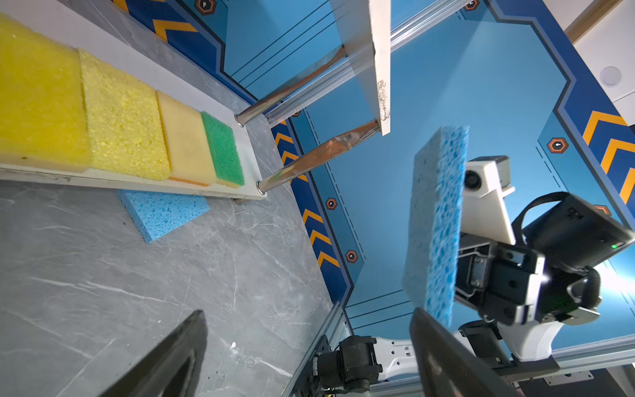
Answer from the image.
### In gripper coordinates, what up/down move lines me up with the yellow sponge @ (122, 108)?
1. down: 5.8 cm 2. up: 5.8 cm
2.

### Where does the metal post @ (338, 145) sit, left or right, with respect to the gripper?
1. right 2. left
1.

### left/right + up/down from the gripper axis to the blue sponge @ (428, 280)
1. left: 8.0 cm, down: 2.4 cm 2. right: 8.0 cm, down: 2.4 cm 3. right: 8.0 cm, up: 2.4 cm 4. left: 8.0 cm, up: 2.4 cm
2.

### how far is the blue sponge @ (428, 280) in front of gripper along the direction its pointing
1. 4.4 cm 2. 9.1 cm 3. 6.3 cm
1.

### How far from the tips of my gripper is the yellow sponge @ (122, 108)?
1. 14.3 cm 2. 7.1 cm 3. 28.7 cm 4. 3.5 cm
3.

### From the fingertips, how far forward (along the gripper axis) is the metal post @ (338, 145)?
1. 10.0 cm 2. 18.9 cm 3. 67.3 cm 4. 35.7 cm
4.

